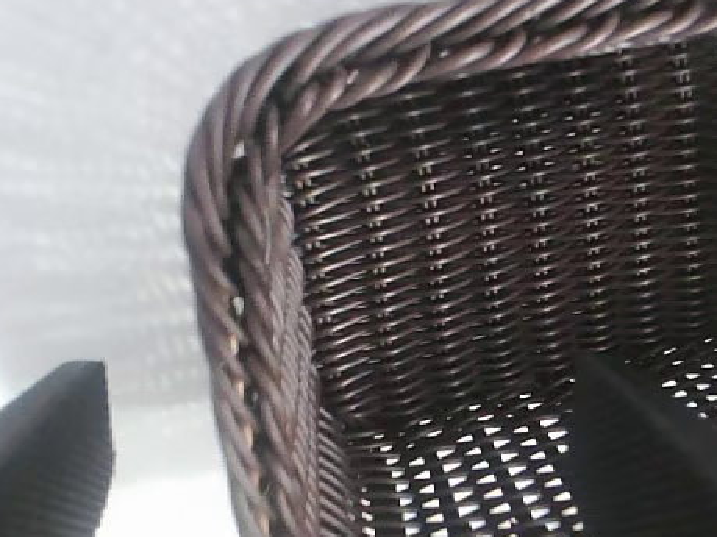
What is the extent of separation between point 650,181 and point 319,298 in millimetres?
134

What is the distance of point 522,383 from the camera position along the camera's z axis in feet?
1.050

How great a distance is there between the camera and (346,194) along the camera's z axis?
0.268 metres

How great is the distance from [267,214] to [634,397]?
9.8cm

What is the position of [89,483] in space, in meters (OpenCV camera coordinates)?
(-0.037, 0.029, 0.112)

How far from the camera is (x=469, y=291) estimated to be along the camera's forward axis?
0.299 m

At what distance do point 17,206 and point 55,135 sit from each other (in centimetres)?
2.6

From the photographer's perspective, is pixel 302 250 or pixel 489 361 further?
pixel 489 361

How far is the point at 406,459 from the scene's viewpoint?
29.8 centimetres

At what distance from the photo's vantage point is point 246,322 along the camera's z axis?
0.186 m

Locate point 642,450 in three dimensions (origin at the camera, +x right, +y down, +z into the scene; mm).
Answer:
(34, 22, 99)

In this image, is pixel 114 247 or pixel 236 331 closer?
pixel 236 331

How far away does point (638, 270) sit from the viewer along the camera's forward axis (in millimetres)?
319

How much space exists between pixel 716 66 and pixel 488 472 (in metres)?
0.169

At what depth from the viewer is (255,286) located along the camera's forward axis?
7.23 inches

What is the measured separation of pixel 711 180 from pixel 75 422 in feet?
0.905

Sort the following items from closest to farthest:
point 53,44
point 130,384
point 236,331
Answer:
point 236,331, point 53,44, point 130,384

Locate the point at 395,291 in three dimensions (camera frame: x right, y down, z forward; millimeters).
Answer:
(13, 8, 289)

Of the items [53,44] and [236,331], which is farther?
[53,44]

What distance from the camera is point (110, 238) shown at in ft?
0.875

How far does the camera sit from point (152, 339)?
11.10 inches

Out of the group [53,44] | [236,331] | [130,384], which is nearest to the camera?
[236,331]
